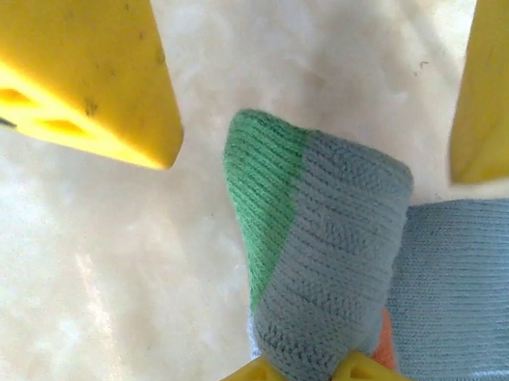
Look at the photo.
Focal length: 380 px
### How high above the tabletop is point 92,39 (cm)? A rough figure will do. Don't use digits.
six centimetres

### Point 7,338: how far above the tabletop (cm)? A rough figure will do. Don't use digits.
zero centimetres

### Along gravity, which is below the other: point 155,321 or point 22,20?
point 155,321

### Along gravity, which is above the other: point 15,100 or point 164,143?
point 15,100

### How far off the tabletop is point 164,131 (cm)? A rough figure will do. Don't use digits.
three centimetres

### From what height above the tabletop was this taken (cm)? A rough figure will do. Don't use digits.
twelve centimetres

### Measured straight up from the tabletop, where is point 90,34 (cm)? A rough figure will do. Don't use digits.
six centimetres

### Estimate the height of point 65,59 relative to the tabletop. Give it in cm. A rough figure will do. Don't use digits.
six centimetres

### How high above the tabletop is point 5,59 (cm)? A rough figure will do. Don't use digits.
seven centimetres

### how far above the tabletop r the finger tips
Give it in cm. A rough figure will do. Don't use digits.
two centimetres

